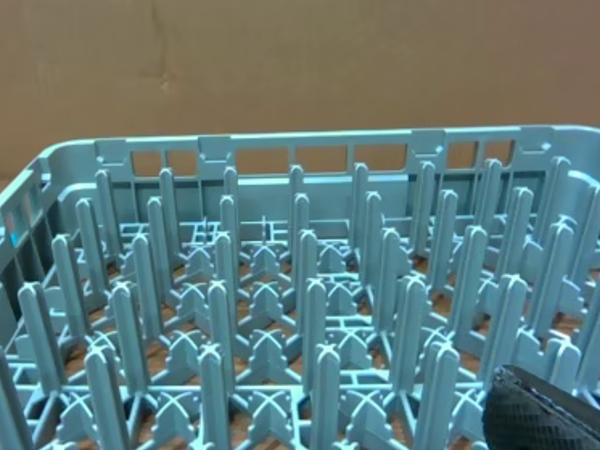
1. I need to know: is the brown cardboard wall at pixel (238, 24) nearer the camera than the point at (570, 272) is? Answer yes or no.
No.
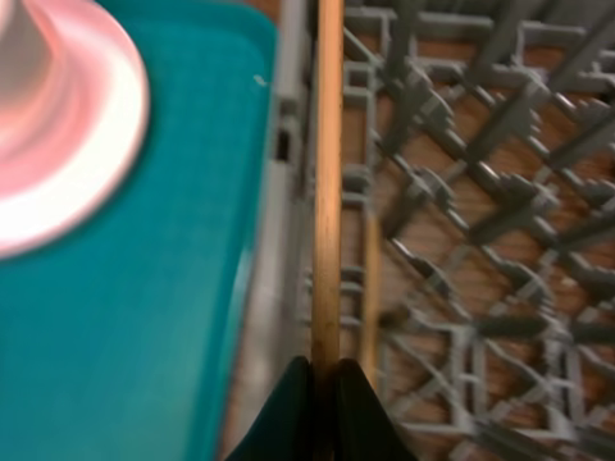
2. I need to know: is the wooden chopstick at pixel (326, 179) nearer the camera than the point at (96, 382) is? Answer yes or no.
Yes.
